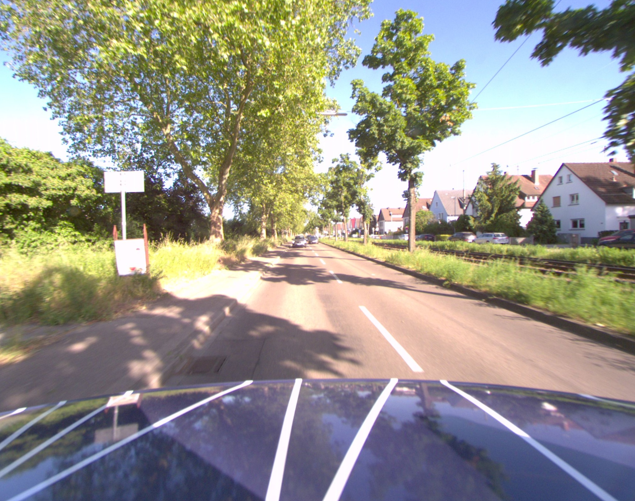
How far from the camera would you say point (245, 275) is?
1144cm

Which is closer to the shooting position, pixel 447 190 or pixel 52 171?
pixel 52 171

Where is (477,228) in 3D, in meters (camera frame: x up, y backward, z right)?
(3.11, -39.48, 21.26)

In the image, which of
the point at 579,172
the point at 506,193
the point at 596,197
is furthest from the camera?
the point at 506,193

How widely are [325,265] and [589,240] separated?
3297 cm

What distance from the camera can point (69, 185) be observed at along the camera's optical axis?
9.92 meters

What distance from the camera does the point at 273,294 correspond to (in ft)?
26.9

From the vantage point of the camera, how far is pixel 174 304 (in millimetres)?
6403

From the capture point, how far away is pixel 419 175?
13716 mm

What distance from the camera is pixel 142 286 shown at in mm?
6263

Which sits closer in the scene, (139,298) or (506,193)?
(139,298)

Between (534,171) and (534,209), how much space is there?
550 inches

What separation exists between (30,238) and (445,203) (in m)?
65.0

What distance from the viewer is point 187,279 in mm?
8394

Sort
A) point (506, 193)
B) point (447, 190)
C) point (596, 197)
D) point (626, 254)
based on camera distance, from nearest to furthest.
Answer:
1. point (626, 254)
2. point (596, 197)
3. point (506, 193)
4. point (447, 190)

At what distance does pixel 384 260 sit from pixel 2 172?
53.7 feet

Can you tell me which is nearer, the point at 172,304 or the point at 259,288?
the point at 172,304

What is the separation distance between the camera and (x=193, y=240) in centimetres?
2390

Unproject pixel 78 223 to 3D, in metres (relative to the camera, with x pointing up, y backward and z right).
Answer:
(1.28, -12.35, -11.17)

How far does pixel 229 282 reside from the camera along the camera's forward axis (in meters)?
9.65

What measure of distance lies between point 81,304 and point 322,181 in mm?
28412

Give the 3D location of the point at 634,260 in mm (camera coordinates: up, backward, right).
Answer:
(-381, -12196, 12558)

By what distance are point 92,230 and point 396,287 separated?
1415 centimetres
